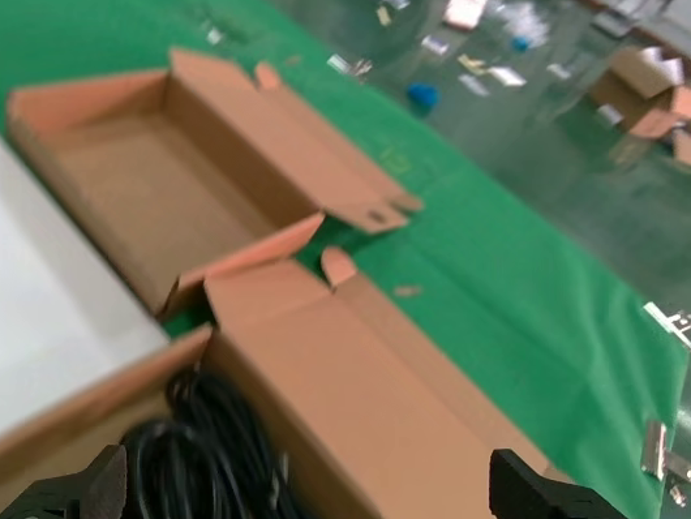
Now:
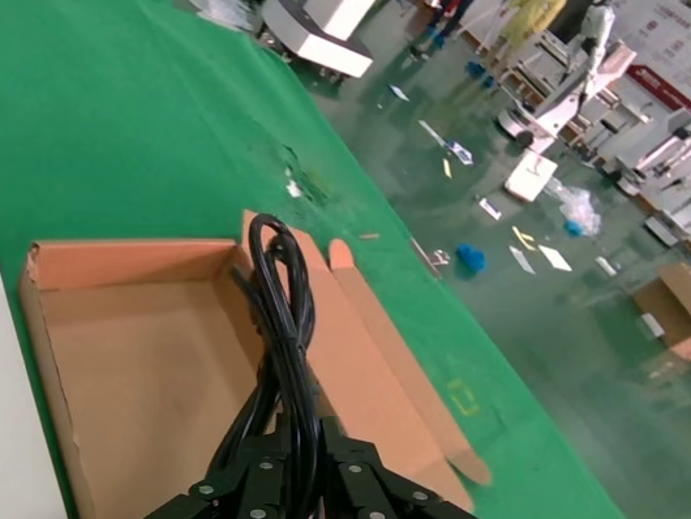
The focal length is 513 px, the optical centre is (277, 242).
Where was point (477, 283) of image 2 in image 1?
[434, 116]
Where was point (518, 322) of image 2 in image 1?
[481, 143]
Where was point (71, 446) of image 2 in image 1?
[84, 207]
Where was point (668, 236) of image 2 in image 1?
[616, 28]
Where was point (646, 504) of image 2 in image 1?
[620, 265]
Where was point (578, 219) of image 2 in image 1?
[524, 33]
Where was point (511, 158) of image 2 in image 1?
out of view
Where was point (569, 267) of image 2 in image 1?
[522, 81]
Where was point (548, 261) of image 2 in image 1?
[500, 80]
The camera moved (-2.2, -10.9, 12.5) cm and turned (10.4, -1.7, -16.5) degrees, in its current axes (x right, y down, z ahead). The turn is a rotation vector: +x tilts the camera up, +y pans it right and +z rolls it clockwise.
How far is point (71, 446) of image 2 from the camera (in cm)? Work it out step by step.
Same point in image 1: (84, 207)
Lens distortion: small
With the camera's turn undone = (84, 207) rotated by (-10.4, 1.7, 16.5) degrees = (106, 248)
Disparity in y = 248 - 446 = -198 px
Pixels from centre = 248 - 242 = 6 px
Depth = (focal length * move down - pixels from centre * move ahead) / disparity = (513 * (-10.9) - 6 * 12.5) / (-198) = (-5591.7 - 75) / (-198) = -5666.7 / (-198) = 28.6 cm
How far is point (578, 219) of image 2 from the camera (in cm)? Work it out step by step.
Same point in image 1: (524, 33)
Lens distortion: small
With the camera's turn undone = (524, 33) rotated by (-10.4, 1.7, 16.5) degrees = (567, 208)
Disparity in x = 567 - 578 = -11 px
Pixels from centre = 567 - 277 = 290 px
Depth = (focal length * move right - pixels from centre * move ahead) / disparity = (513 * (-2.2) - 290 * 12.5) / (-11) = (-1128.6 - 3625) / (-11) = -4753.6 / (-11) = 432.1 cm
